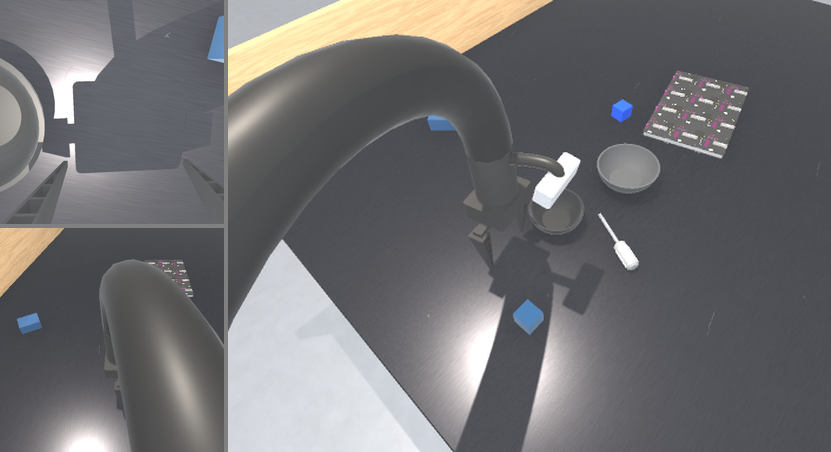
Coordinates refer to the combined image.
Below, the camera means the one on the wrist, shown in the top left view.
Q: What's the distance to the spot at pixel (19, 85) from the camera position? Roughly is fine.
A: About 6 inches from the camera.
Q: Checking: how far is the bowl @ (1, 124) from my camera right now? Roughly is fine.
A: Close to 7 inches.
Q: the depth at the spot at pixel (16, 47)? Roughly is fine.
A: Approximately 7 inches.
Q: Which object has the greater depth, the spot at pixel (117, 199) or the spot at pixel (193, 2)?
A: The spot at pixel (117, 199), I'd say.
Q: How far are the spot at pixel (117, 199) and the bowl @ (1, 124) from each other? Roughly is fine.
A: I get 4 inches.
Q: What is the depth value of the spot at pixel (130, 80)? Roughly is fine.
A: 7 inches.
